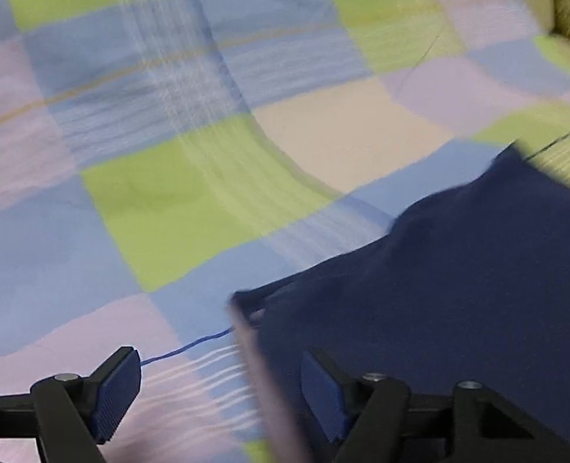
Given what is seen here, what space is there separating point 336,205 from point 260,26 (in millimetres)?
225

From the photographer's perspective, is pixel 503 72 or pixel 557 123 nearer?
pixel 557 123

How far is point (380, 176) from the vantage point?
410 mm

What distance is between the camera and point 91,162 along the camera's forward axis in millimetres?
360

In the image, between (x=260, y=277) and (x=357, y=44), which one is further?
(x=357, y=44)

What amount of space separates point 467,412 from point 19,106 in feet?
1.279

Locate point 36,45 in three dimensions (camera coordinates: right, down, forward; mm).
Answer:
(-216, -173, 321)

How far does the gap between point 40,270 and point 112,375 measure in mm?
272

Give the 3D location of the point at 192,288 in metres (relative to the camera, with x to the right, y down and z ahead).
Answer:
(-0.069, 0.042, 0.319)

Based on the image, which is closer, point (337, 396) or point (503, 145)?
point (337, 396)

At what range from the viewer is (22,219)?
1.070 ft

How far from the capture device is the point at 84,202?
13.97 inches

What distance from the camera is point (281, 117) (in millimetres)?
454

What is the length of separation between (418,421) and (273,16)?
46.7cm

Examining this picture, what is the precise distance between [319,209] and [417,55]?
1.012 feet

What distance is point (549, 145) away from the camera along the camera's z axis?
1.326 feet

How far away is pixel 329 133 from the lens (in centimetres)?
45.8

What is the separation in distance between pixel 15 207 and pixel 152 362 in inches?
7.60

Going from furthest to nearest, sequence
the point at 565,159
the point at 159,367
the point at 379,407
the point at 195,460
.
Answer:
the point at 565,159, the point at 159,367, the point at 195,460, the point at 379,407

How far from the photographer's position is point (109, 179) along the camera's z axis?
1.204ft

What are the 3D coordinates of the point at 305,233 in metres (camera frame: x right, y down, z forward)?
(0.016, 0.002, 0.358)

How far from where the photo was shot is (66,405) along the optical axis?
0.260ft

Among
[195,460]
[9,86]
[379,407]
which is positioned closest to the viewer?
[379,407]
